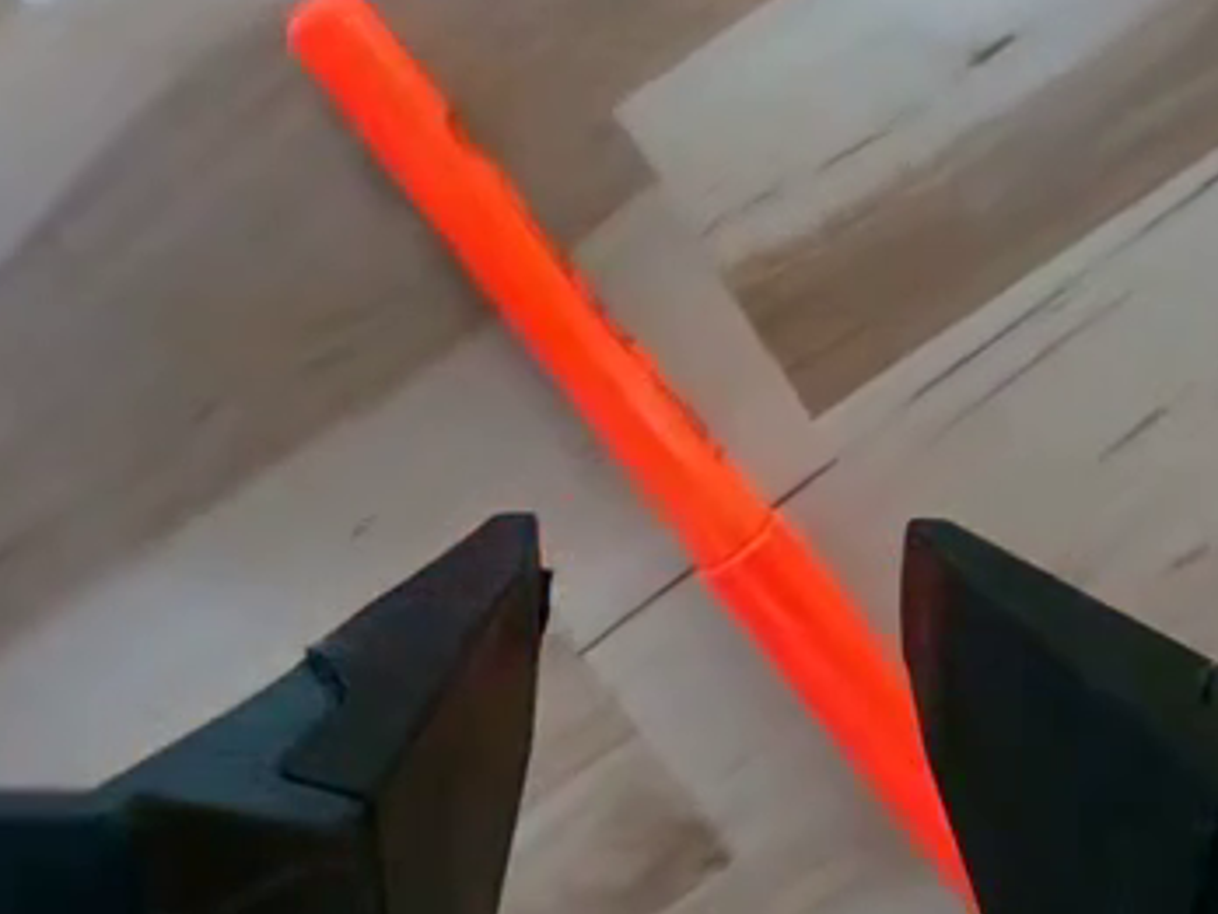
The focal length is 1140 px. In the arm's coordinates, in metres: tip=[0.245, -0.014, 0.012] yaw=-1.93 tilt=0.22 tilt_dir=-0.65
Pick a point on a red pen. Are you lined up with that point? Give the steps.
Red pen: pixel (565, 334)
Spot straight below the gripper: (722, 533)
Gap right in the picture ≈ -0.017 m
Gap up in the picture ≈ 0.022 m
Picture right, in the arm's axes = (cos(yaw), sin(yaw)) = (cos(-1.93), sin(-1.93)) = (-0.352, -0.936)
Picture up, in the arm's axes = (-sin(yaw), cos(yaw)) = (0.936, -0.352)
Move = gap right × picture right + gap up × picture up = -0.017 × (-0.352, -0.936) + 0.022 × (0.936, -0.352) = (0.027, 0.008) m
Target = tip + move = (0.245, -0.014) + (0.027, 0.008) = (0.272, -0.006) m
Distance to move = √(0.027² + 0.008²) = 0.028 m
Lined up (within 0.02 m)? 0.028 ≥ 0.02, so no
